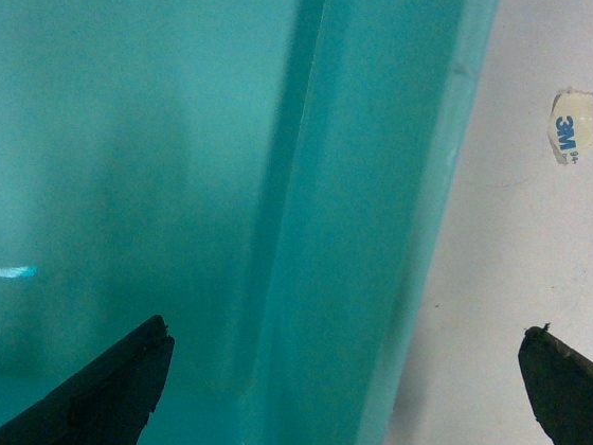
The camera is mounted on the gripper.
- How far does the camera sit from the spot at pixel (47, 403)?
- ~7.1 cm
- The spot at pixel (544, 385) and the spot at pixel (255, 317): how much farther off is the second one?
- ~6.7 cm
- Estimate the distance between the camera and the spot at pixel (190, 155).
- ~14.6 cm
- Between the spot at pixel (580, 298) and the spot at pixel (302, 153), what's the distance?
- ~12.7 cm
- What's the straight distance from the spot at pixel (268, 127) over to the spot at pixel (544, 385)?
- ~11.0 cm
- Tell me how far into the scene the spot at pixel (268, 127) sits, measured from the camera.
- ~14.7 cm
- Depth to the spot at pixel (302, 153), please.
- ~14.8 cm
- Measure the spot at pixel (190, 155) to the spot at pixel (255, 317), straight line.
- ~6.3 cm
